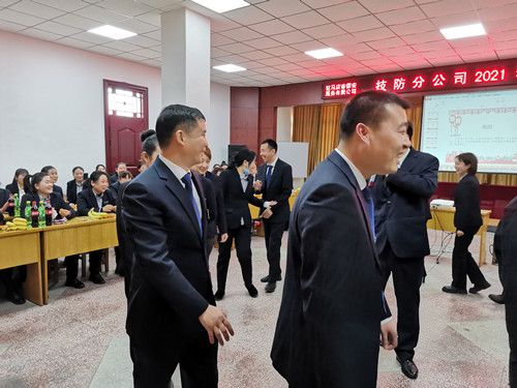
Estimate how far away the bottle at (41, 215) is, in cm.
389.2
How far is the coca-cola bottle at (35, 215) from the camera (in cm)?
386.0
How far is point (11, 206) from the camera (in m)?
4.46
